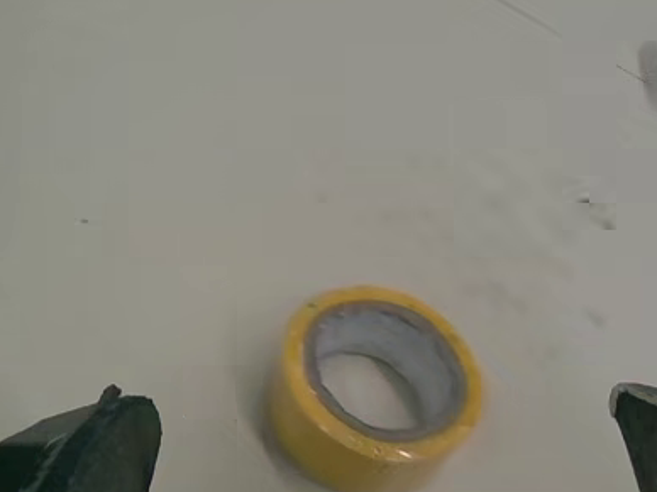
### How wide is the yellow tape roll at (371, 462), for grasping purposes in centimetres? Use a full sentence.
The width of the yellow tape roll at (371, 462) is 4.2 centimetres.

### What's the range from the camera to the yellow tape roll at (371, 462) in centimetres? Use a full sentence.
From where the picture was taken, the yellow tape roll at (371, 462) is about 12.9 centimetres away.

